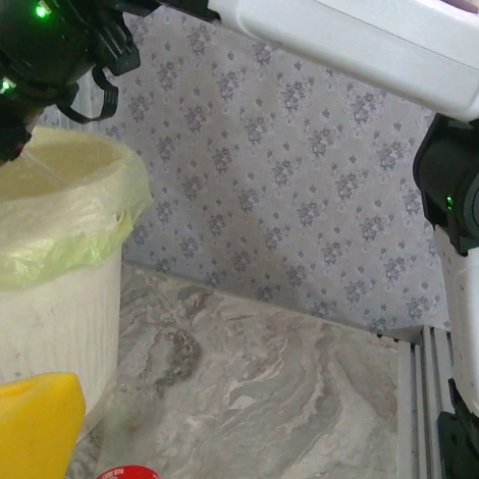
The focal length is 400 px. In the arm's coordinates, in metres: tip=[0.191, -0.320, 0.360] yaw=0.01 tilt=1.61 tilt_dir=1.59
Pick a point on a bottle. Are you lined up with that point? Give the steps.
Bottle: pixel (122, 433)
Where the gripper would land if lowered straight down: below the image
Error right in the image: about -0.144 m
Error up in the image: about 0.259 m
Image right, in the arm's axes = (cos(yaw), sin(yaw)) = (cos(0.01), sin(0.01)) = (1.000, 0.010)
Image up, in the arm's axes = (-sin(yaw), cos(yaw)) = (-0.010, 1.000)
Move = error right * image right + error up * image up = -0.144 * (1.000, 0.010) + 0.259 * (-0.010, 1.000) = (-0.147, 0.258) m
New position = tip + move = (0.191, -0.320) + (-0.147, 0.258) = (0.044, -0.062) m
Distance to move = sqrt((-0.147)^2 + 0.258^2) = 0.297 m
Lined up (within 0.02 m)? 0.297 >= 0.02, so no
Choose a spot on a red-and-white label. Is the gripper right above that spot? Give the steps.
Red-and-white label: pixel (118, 474)
Where the gripper would land if lowered straight down: below the image
Error right in the image: about -0.112 m
Error up in the image: about 0.167 m
Image right, in the arm's axes = (cos(yaw), sin(yaw)) = (cos(0.01), sin(0.01)) = (1.000, 0.010)
Image up, in the arm's axes = (-sin(yaw), cos(yaw)) = (-0.010, 1.000)
Move = error right * image right + error up * image up = -0.112 * (1.000, 0.010) + 0.167 * (-0.010, 1.000) = (-0.114, 0.166) m
New position = tip + move = (0.191, -0.320) + (-0.114, 0.166) = (0.077, -0.154) m
Distance to move = sqrt((-0.114)^2 + 0.166^2) = 0.201 m
Lined up (within 0.02 m)? 0.201 >= 0.02, so no
